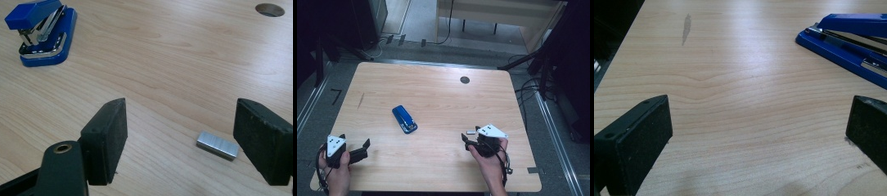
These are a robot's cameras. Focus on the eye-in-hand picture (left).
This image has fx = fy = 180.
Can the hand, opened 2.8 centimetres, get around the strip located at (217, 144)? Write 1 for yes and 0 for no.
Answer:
1
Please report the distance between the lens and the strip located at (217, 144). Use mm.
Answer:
around 166 millimetres
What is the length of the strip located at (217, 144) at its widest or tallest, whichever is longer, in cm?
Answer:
around 3.7 centimetres
